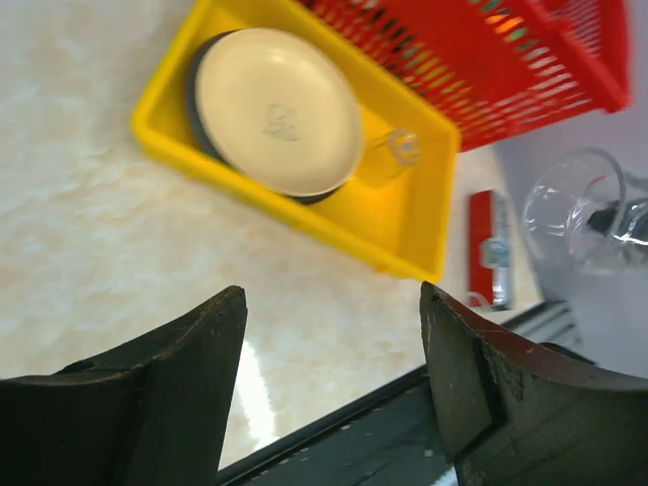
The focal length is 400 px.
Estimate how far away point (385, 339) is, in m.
0.494
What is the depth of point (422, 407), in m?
0.497
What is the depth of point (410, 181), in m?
0.583
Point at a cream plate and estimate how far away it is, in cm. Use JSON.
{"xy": [277, 106], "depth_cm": 45.8}
